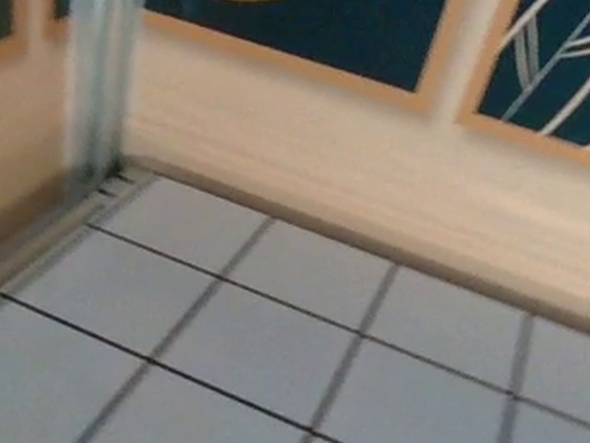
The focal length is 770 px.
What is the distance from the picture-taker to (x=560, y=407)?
18.70 inches

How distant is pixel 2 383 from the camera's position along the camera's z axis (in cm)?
38.5

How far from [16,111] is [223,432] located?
0.950 ft

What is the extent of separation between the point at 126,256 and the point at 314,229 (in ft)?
0.509

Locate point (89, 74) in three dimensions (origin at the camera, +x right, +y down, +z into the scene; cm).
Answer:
(-15.8, -11.2, 59.2)

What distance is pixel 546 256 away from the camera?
1.858 feet

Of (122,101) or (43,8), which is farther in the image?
(122,101)

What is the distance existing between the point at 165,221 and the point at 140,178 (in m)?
0.076

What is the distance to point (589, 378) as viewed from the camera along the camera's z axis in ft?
1.662

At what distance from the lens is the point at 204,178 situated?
0.626m

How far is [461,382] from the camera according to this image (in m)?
0.475

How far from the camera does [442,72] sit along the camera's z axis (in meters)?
0.544

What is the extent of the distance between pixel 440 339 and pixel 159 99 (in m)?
0.288

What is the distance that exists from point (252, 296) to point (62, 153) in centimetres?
22.4

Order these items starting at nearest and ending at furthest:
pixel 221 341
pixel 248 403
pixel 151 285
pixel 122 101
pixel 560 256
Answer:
1. pixel 248 403
2. pixel 221 341
3. pixel 151 285
4. pixel 560 256
5. pixel 122 101

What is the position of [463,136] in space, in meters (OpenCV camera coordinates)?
(0.114, -0.057, 0.555)

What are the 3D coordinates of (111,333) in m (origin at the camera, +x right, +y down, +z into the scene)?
(-0.108, 0.066, 0.439)

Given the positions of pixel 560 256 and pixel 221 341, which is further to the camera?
pixel 560 256

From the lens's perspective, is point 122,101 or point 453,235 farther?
point 122,101

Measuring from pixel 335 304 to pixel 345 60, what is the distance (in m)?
0.173

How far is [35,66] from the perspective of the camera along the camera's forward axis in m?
0.547

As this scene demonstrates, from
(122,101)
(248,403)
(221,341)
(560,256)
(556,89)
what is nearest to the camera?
(248,403)

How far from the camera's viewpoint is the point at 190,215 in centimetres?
57.2
